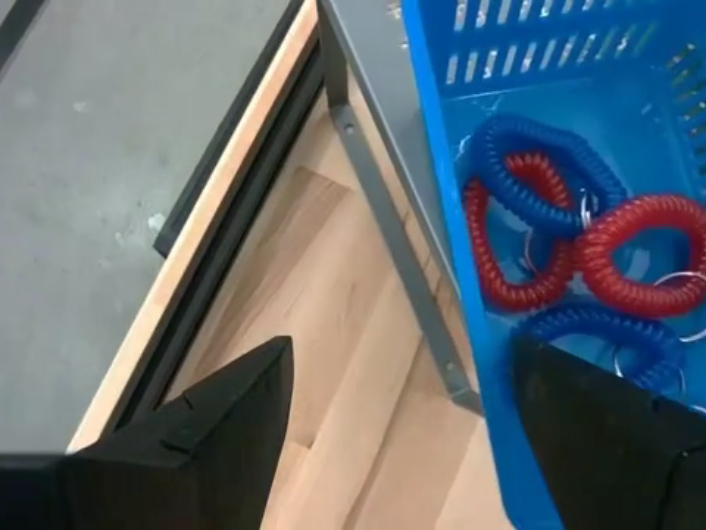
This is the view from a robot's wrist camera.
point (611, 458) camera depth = 71 mm
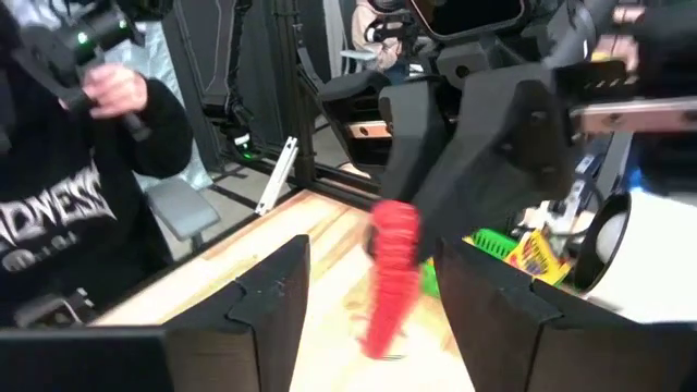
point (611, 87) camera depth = 122 mm
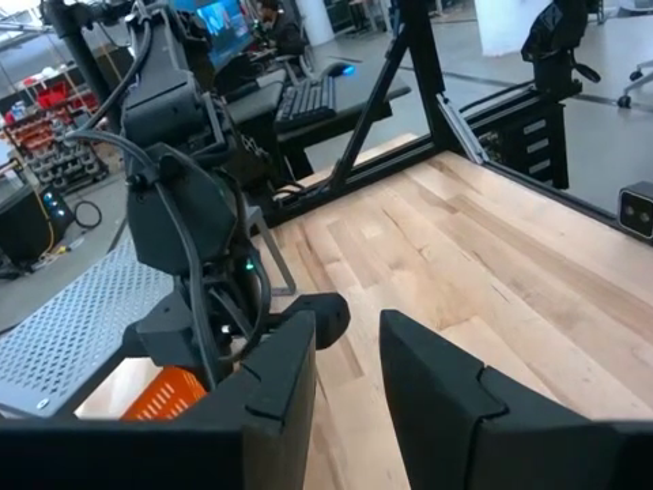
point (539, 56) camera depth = 799 mm
